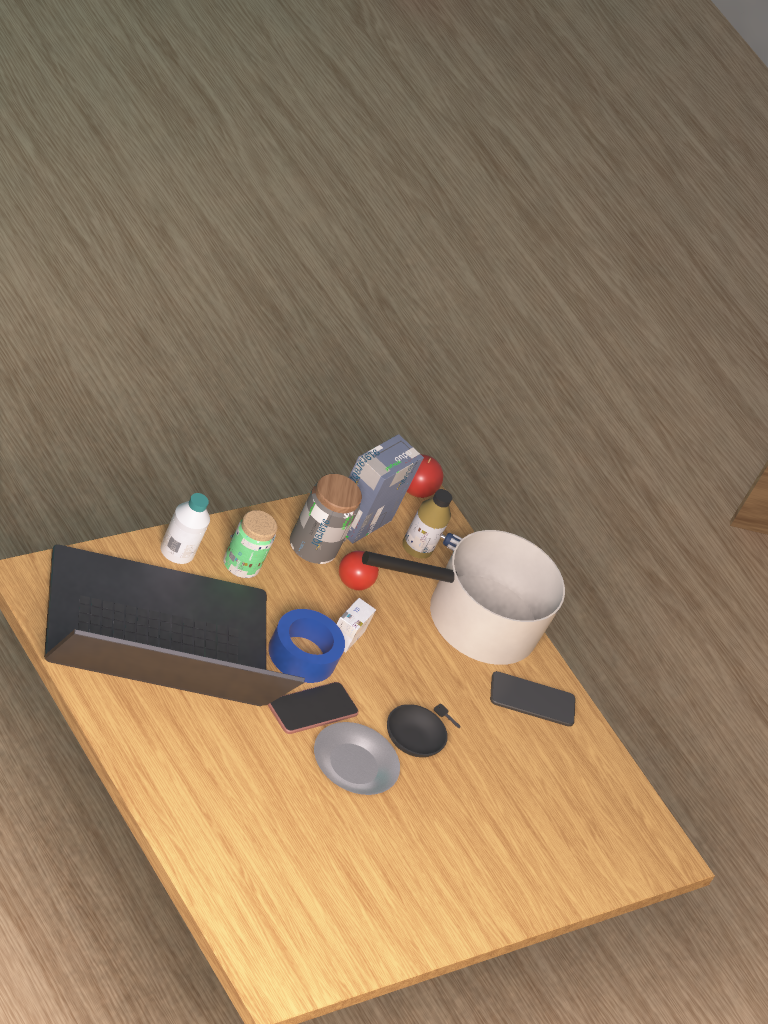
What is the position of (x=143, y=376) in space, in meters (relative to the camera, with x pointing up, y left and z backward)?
(0.284, 0.504, -6.413)

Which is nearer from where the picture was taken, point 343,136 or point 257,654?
point 257,654

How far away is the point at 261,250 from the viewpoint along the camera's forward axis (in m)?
6.819

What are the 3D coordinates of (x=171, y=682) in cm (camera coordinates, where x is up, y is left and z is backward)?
(-26.6, 33.1, -477.0)

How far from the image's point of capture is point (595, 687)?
6.246 m

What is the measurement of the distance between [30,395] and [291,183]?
1.048 m

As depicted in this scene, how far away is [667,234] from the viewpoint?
7.376 metres

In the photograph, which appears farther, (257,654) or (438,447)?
(438,447)

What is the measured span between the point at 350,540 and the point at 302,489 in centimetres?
119.7

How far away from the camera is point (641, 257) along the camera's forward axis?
23.881 feet

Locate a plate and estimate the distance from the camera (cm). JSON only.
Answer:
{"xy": [357, 758], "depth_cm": 483.0}

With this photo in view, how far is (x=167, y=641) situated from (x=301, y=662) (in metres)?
0.216

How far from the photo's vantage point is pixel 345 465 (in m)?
6.439

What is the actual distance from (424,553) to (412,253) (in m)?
1.928

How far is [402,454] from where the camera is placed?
16.751 ft

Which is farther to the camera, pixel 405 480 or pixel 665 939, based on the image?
pixel 665 939

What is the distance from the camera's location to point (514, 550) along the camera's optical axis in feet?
16.921

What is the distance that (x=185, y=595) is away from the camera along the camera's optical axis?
4.930 m
